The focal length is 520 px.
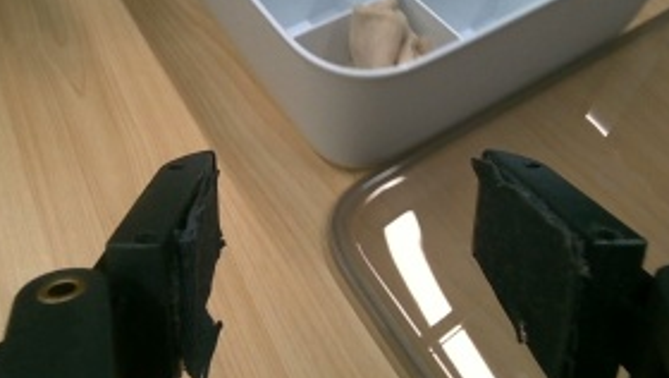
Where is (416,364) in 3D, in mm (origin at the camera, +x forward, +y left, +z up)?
(223, -34, -72)

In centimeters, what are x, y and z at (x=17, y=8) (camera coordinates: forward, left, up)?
(33.8, 22.0, 12.5)

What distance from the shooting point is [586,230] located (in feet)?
0.236

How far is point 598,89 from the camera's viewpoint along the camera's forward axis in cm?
29.8

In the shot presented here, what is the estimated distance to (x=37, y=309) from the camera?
6.1 cm

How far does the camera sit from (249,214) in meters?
0.259

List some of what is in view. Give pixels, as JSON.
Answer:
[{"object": "clear lid", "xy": [634, 142]}]

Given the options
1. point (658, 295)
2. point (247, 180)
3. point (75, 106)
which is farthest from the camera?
point (75, 106)

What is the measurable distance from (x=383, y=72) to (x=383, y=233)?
8.4cm

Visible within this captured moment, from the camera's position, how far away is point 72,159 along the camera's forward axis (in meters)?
0.274

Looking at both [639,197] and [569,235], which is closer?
[569,235]

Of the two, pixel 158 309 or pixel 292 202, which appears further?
pixel 292 202

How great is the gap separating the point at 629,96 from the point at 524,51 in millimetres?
86

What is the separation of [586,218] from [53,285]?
0.072 meters

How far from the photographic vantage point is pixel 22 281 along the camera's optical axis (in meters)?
0.239

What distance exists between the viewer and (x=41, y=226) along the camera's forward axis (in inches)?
9.98

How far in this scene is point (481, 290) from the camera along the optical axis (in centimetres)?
23.9

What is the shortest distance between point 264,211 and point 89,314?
199mm
